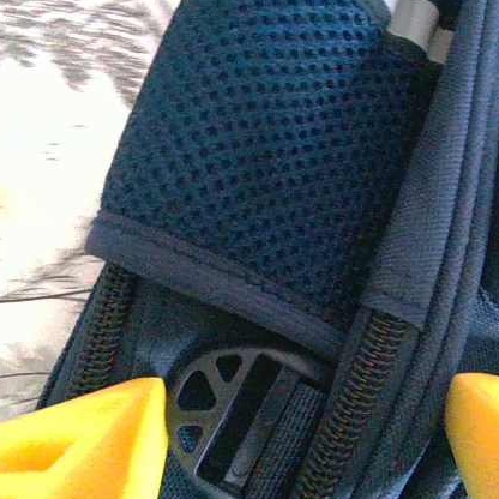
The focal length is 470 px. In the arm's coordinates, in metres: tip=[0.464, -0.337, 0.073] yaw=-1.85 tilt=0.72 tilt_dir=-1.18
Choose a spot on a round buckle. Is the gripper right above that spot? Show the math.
Round buckle: pixel (230, 401)
Spot straight below the gripper: (327, 398)
Error right in the image ≈ -0.018 m
Error up in the image ≈ 0.002 m
Image right, in the arm's axes = (cos(yaw), sin(yaw)) = (cos(-1.85), sin(-1.85)) = (-0.276, -0.961)
Image up, in the arm's axes = (-sin(yaw), cos(yaw)) = (0.961, -0.276)
Move = error right × image right + error up × image up = -0.018 × (-0.276, -0.961) + 0.002 × (0.961, -0.276) = (0.007, 0.017) m
New position = tip + move = (0.464, -0.337) + (0.007, 0.017) = (0.471, -0.320) m
Length of the move = √(0.007² + 0.017²) = 0.018 m
Lined up (within 0.02 m)? 0.018 < 0.02, so yes
